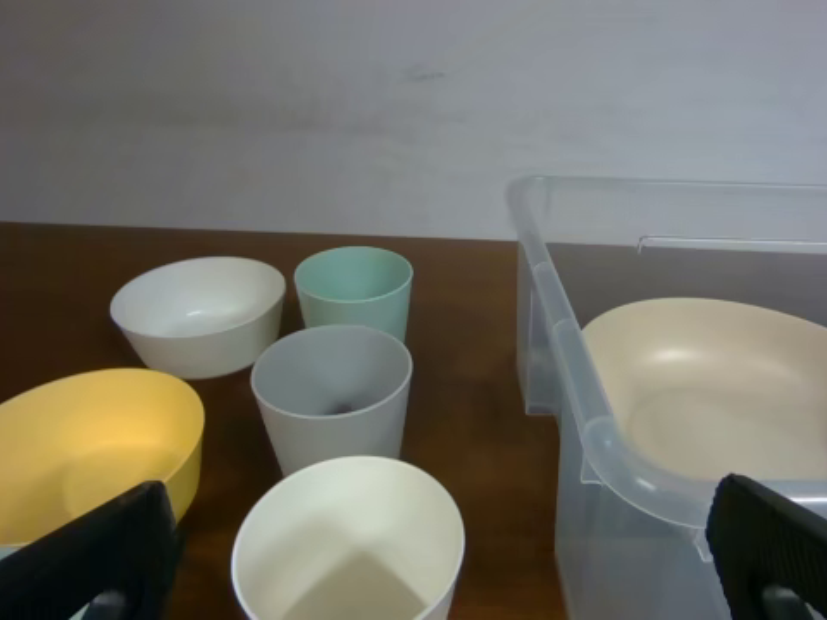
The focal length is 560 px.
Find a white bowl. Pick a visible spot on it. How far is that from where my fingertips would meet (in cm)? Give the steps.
Where the fingertips would meet: pixel (445, 509), depth ≈ 9.5 cm
White bowl: pixel (197, 310), depth ≈ 45.1 cm
Forward = object depth - fingertip depth = 45.1 - 9.5 = 35.6 cm
Right of the fingertips ≈ -20.4 cm
Down from the fingertips ≈ -3.4 cm
Total distance = √(forward² + right² + down²) = √(35.6² + (-20.4)² + (-3.4)²) = 41.2 cm
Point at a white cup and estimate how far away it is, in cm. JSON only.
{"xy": [350, 534], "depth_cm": 23.2}
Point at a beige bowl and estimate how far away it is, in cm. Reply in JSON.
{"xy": [748, 395], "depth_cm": 35.7}
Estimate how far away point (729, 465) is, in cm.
30.3
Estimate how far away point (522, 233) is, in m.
0.302
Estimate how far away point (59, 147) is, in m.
0.600
